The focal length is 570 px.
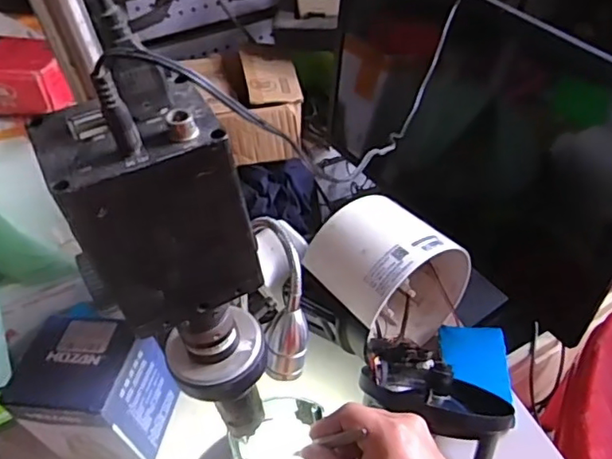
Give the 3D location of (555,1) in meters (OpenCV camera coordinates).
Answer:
(0.746, -0.671, 1.648)

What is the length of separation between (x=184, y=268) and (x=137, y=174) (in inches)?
2.23

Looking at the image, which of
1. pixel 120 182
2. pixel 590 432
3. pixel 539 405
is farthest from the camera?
pixel 539 405

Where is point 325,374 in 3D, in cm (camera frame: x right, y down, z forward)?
(2.3, 14.5, 56.0)

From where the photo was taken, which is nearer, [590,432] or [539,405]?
[590,432]

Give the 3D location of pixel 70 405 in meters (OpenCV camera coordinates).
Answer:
(-0.172, 0.134, 0.449)

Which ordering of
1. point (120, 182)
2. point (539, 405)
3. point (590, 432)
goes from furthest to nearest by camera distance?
point (539, 405), point (590, 432), point (120, 182)

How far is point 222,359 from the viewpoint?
1.106 ft

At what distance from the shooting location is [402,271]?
0.478 meters

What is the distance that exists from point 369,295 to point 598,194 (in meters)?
0.407

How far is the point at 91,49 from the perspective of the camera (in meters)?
0.350

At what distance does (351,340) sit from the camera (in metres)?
0.515

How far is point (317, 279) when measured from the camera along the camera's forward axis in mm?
525

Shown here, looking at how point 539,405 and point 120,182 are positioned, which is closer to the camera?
point 120,182

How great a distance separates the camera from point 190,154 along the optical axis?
224 mm

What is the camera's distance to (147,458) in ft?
1.690

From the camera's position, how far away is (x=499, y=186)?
1.385 m

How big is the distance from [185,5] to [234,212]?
1.248 meters

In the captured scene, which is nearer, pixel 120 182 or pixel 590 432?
pixel 120 182

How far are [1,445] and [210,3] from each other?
3.575 feet

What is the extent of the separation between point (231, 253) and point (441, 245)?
27.2cm

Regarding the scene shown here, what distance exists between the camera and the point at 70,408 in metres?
0.448

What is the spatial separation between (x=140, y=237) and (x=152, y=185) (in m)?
0.026
